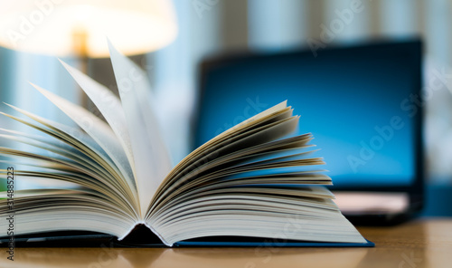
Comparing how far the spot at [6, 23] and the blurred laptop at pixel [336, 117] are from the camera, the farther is the spot at [6, 23].
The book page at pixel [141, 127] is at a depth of 0.574 m.
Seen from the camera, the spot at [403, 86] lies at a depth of 0.814 m.
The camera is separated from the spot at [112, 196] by 0.551 m.
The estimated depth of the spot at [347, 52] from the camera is 0.857 m.
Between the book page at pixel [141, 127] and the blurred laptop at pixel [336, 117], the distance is 0.347 m.
